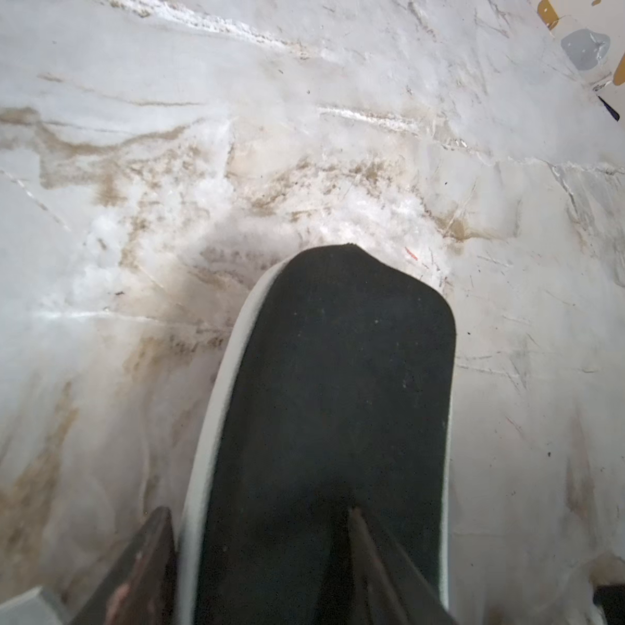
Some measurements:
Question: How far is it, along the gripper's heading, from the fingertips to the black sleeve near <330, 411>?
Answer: Roughly 15mm.

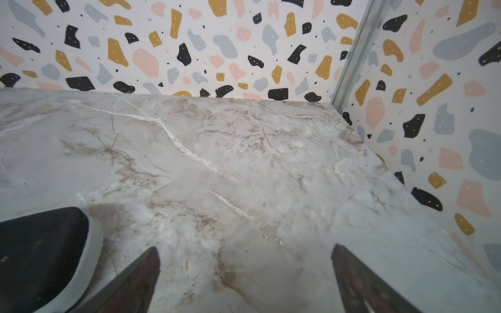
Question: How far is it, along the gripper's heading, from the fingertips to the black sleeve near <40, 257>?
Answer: Roughly 24mm.

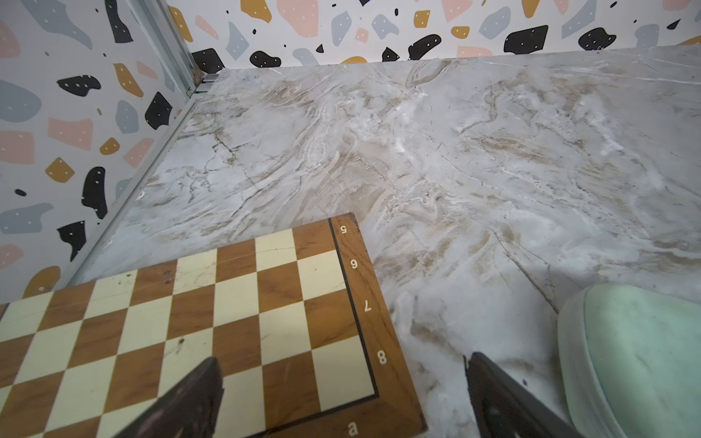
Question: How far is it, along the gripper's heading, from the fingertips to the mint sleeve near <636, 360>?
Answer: Roughly 9mm.

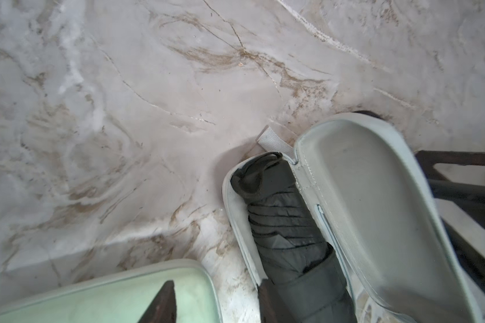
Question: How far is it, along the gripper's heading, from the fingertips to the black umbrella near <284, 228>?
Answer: Roughly 67mm.

